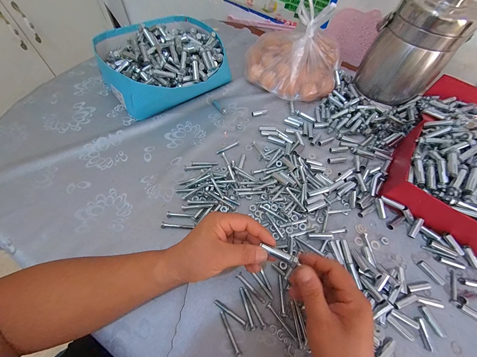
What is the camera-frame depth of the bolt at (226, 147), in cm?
44.1
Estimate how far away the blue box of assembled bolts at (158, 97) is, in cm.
50.0
